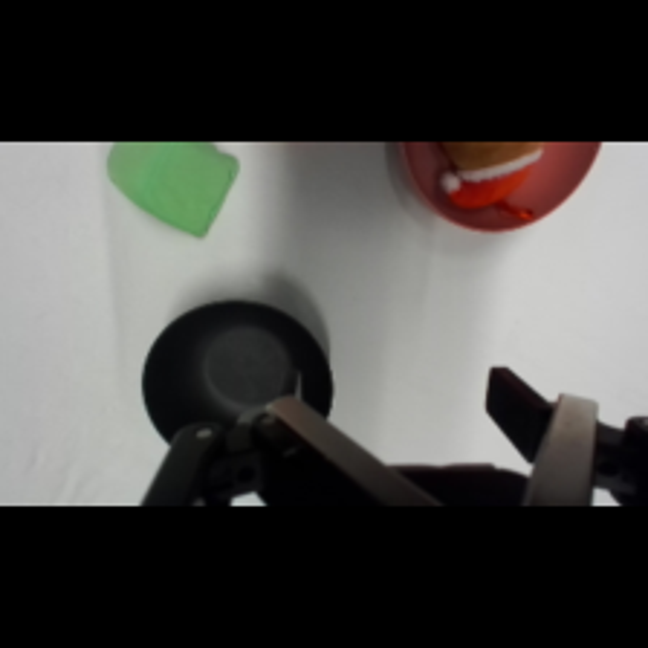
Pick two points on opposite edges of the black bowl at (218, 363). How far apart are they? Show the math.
Real size ≈ 16.5 cm
Edges: (145, 380), (322, 351)
Size in the image = sqrt((322 - 145)^2 + (380 - 351)^2) = 179 px
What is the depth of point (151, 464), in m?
0.41
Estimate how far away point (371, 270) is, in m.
0.37
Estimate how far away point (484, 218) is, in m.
0.33
